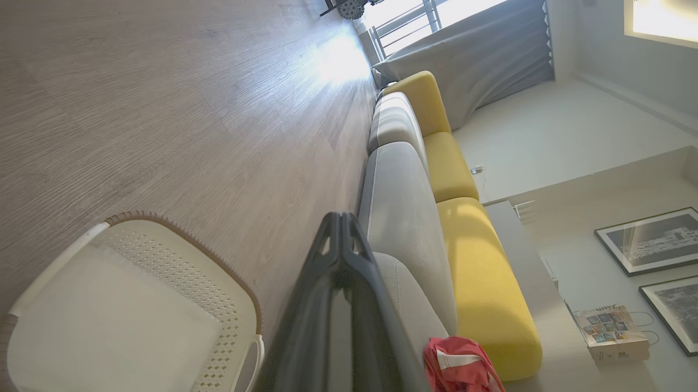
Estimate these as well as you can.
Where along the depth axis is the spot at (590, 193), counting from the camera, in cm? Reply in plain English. Estimated at 207.5 cm.
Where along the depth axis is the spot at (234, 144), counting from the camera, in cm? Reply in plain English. Estimated at 74.8 cm.
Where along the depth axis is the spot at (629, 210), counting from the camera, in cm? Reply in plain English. Estimated at 190.0 cm.
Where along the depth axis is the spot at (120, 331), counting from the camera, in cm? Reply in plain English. Estimated at 34.9 cm.
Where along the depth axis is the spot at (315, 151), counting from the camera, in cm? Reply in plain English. Estimated at 119.9 cm.
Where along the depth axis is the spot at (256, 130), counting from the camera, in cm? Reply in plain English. Estimated at 85.5 cm.
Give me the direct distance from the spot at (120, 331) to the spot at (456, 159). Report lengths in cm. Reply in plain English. Around 241.0 cm, point to point.
